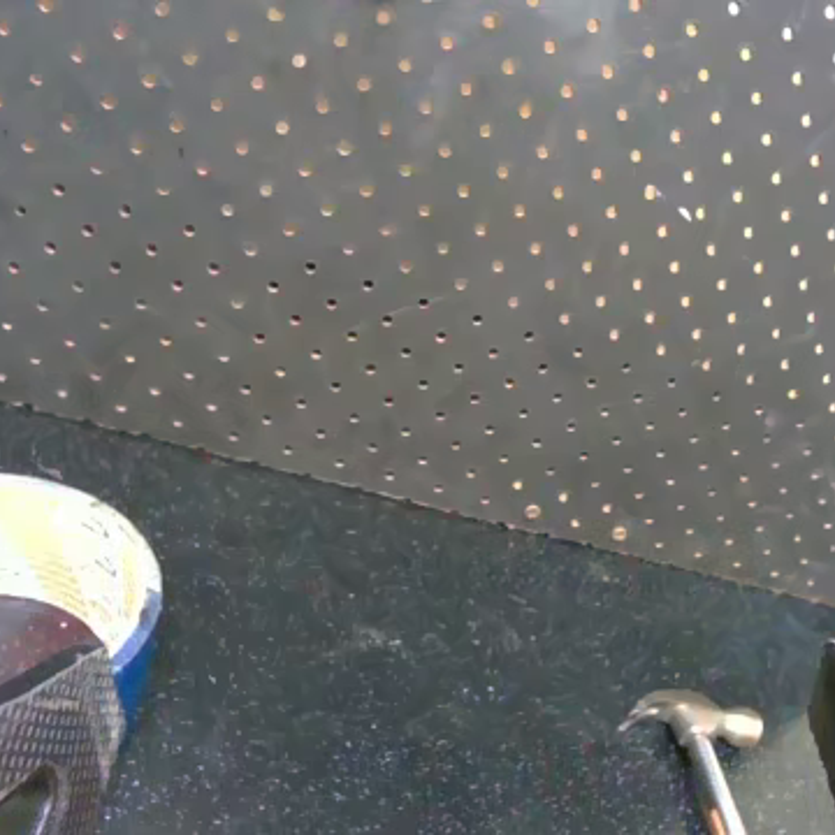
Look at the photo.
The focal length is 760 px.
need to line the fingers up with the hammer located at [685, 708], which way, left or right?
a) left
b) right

b

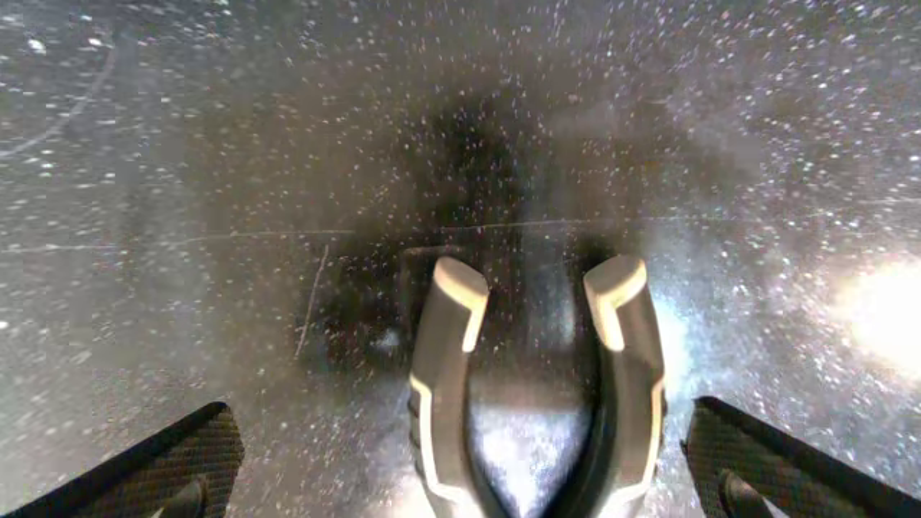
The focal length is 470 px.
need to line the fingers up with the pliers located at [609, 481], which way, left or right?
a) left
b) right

b

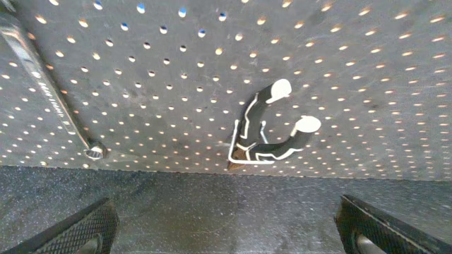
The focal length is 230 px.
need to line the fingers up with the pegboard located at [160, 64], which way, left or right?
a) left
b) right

a

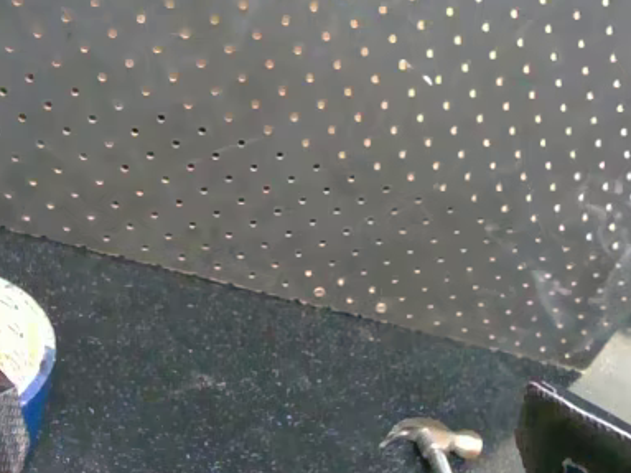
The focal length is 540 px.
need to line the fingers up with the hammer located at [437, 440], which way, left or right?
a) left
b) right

b

